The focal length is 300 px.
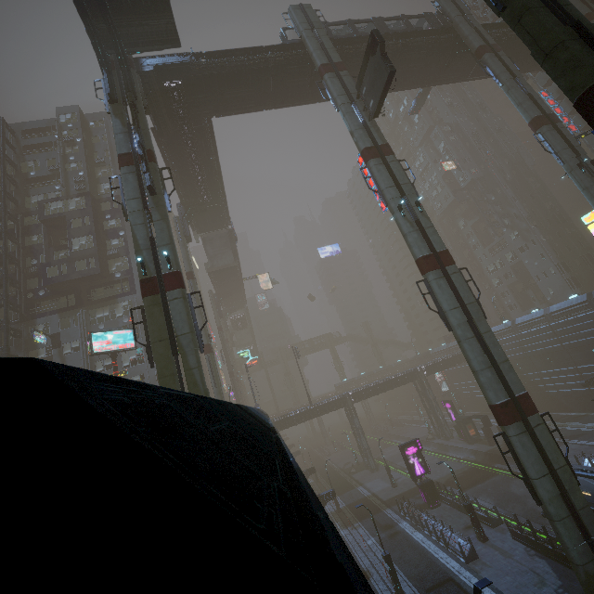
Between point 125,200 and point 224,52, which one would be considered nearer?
point 125,200

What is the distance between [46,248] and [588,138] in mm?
72299

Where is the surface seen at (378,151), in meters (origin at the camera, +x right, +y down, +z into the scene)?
(5.75, -10.29, 21.03)

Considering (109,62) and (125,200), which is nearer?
(125,200)

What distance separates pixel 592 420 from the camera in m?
36.0

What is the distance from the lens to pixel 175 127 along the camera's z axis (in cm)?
2888

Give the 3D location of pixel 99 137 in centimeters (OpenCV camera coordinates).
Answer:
(-2876, -2321, 4331)

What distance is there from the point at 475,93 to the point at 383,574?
89661 mm

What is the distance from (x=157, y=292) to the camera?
15.8m

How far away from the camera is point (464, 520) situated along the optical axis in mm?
25266

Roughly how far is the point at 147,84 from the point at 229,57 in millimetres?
7346

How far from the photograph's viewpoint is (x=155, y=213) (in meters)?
17.6

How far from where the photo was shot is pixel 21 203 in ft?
126

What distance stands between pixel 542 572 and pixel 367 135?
2980 centimetres

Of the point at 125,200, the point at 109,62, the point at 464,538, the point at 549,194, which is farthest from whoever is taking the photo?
the point at 549,194

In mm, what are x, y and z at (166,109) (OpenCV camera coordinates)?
(-11608, -16730, 26438)

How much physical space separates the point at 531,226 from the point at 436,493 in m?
49.6

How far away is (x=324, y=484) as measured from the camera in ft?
158

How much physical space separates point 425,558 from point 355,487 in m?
20.8

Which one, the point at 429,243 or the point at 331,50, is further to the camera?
the point at 331,50

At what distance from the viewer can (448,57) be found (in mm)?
30953

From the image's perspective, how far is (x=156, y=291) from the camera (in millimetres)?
15805

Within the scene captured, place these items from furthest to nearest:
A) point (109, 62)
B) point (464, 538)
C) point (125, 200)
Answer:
point (464, 538) > point (109, 62) > point (125, 200)
